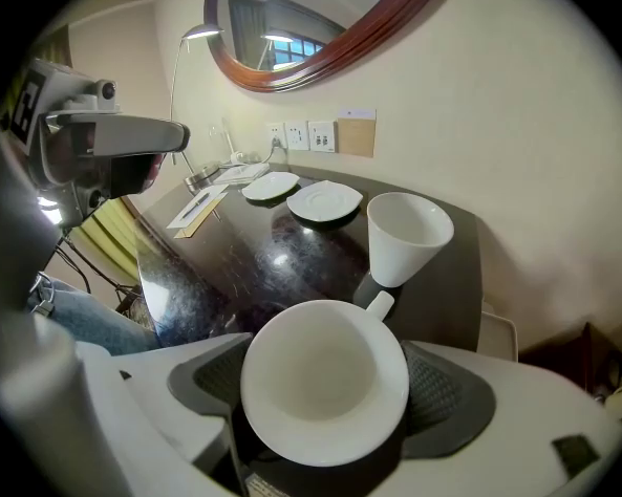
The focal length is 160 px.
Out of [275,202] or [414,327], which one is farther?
[275,202]

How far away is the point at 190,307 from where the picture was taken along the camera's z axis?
0.206 m

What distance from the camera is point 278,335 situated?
8.0cm

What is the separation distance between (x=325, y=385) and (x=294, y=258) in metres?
0.185

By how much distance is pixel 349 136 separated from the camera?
0.366m

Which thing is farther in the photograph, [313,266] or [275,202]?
[275,202]

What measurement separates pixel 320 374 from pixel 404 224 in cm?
17.4

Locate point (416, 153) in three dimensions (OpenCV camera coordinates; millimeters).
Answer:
(237, -223, 291)

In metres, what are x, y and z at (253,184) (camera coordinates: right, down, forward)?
(-0.167, -0.186, 0.433)

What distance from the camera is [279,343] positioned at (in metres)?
0.078

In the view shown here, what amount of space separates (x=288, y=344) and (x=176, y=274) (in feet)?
1.007

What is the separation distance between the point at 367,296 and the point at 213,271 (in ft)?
0.812

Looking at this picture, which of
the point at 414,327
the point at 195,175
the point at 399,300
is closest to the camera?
the point at 414,327

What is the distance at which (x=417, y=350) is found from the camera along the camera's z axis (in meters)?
0.058

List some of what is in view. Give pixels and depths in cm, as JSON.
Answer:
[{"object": "white cup", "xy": [323, 377], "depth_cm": 7.2}]

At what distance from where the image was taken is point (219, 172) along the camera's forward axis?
632 millimetres

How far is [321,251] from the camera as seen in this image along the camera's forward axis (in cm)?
24.3

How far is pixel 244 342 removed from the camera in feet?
0.249
